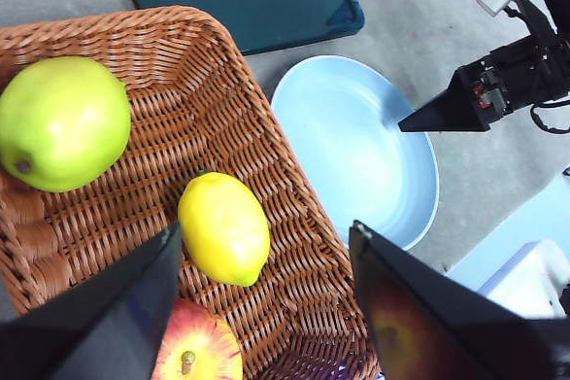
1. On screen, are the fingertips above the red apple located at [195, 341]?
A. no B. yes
B. yes
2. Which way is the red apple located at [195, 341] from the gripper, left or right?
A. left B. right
A. left
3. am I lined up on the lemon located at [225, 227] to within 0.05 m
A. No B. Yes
A. No
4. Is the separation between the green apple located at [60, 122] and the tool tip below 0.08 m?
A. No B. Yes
A. No
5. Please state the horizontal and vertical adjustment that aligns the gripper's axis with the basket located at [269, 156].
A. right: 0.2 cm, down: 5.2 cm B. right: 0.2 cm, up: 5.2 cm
A. right: 0.2 cm, down: 5.2 cm
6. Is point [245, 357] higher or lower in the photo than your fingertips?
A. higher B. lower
B. lower
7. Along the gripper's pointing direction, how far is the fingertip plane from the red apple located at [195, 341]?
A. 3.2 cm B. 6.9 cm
B. 6.9 cm
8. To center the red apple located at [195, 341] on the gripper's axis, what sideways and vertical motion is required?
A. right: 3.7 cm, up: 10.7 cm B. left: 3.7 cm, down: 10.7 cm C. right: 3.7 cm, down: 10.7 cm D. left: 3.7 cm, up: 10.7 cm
B. left: 3.7 cm, down: 10.7 cm
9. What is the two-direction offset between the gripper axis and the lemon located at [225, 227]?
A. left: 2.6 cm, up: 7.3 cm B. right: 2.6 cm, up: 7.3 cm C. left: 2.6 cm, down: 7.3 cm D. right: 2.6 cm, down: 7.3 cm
C. left: 2.6 cm, down: 7.3 cm
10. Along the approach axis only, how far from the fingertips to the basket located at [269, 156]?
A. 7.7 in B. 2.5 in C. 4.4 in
A. 7.7 in
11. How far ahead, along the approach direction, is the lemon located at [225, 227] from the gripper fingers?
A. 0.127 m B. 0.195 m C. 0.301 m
A. 0.127 m
